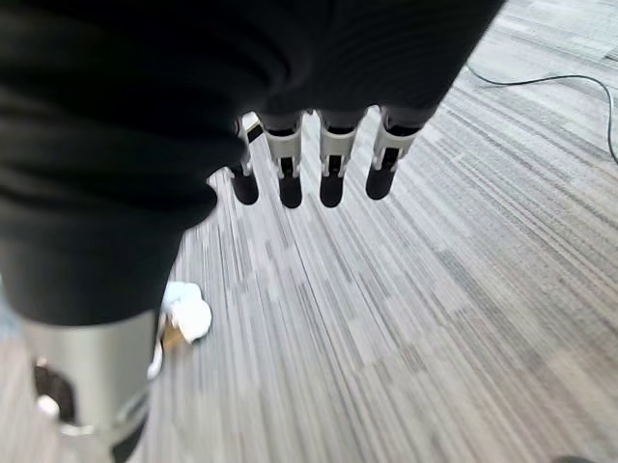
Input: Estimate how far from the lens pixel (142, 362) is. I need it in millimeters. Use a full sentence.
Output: In this image, the depth of pixel (142, 362) is roughly 125 mm.
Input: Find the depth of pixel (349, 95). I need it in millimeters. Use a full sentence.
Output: In this image, the depth of pixel (349, 95) is roughly 81 mm.
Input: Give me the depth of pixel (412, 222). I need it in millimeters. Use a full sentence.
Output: In camera coordinates, pixel (412, 222) has a depth of 631 mm.
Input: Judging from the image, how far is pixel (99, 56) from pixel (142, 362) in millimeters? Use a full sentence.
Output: In the real scene, pixel (99, 56) and pixel (142, 362) are separated by 113 mm, point to point.
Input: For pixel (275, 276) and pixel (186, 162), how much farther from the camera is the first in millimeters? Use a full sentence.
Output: The additional distance from the camera to pixel (275, 276), beyond pixel (186, 162), is 689 mm.
